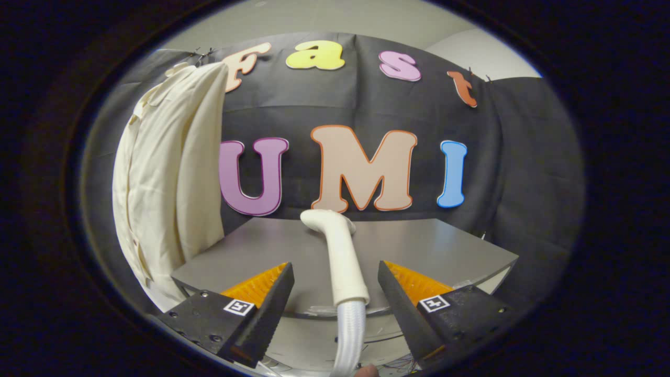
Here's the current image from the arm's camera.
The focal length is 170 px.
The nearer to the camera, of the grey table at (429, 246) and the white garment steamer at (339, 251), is the white garment steamer.
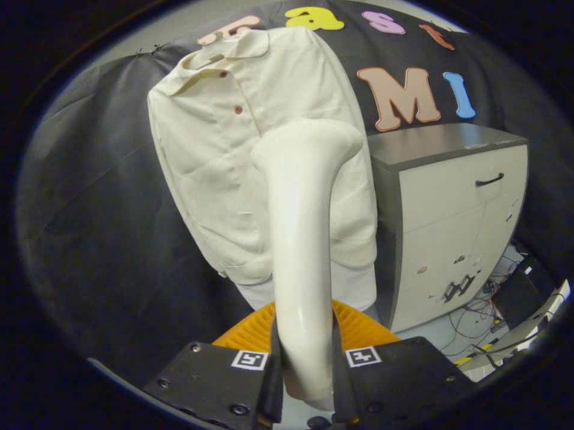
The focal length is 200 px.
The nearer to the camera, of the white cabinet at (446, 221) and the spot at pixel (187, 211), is the white cabinet at (446, 221).
